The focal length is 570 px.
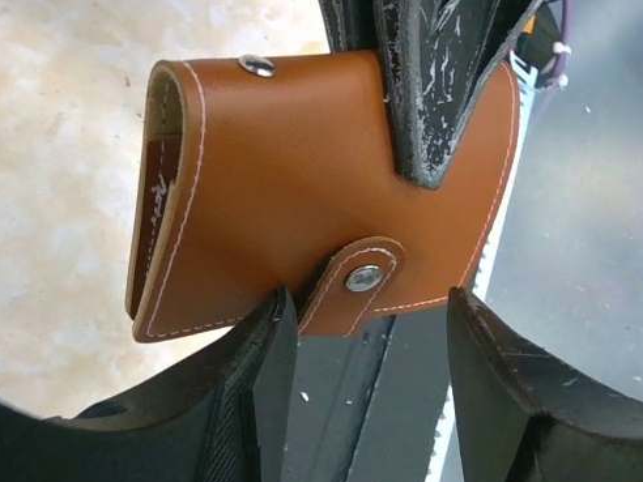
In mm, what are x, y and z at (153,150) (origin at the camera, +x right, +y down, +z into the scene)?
(-31, -17, 109)

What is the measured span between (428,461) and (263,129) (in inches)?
11.16

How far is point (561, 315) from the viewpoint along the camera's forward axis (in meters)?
0.41

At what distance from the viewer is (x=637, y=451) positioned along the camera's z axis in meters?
0.04

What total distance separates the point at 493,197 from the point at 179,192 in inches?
3.64

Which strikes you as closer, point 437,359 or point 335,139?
point 335,139

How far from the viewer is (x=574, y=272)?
0.42m

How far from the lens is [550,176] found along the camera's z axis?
426 millimetres

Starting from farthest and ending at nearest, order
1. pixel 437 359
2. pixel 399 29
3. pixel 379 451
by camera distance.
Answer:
pixel 437 359
pixel 379 451
pixel 399 29

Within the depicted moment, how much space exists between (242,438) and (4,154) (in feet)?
0.72

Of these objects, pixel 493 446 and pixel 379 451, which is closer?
pixel 493 446

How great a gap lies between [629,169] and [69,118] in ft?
1.47

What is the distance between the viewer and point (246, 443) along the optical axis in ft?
0.28

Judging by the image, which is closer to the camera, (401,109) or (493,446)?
(493,446)

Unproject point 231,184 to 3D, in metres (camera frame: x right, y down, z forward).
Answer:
(-0.016, -0.010, 0.106)

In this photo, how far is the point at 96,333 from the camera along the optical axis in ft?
0.85

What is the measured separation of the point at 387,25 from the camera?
0.360 feet

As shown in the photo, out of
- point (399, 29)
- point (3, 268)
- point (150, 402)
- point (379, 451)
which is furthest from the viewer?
point (379, 451)

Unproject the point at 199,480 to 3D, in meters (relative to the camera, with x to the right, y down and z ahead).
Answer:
(-0.013, 0.026, 0.063)

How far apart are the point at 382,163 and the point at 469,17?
0.123 feet

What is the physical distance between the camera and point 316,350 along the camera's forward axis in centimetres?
31.2

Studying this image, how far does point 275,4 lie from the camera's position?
32.8 cm

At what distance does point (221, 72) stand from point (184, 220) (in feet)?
0.09
